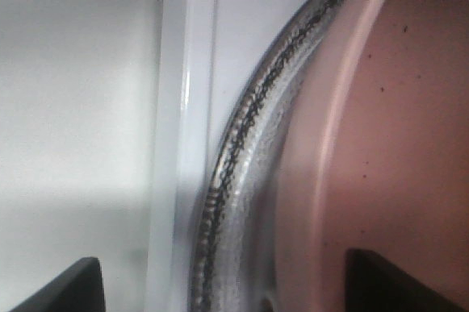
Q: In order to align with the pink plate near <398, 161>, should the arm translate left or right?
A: Right
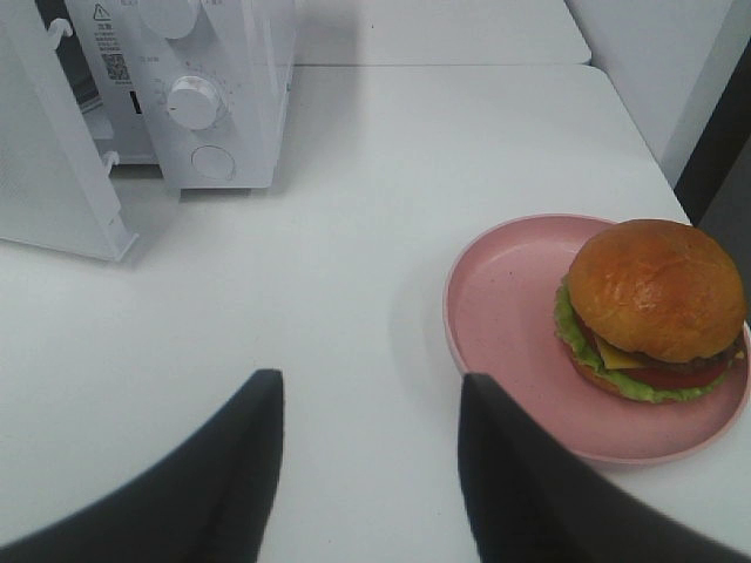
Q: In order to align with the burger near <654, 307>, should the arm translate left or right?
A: Right
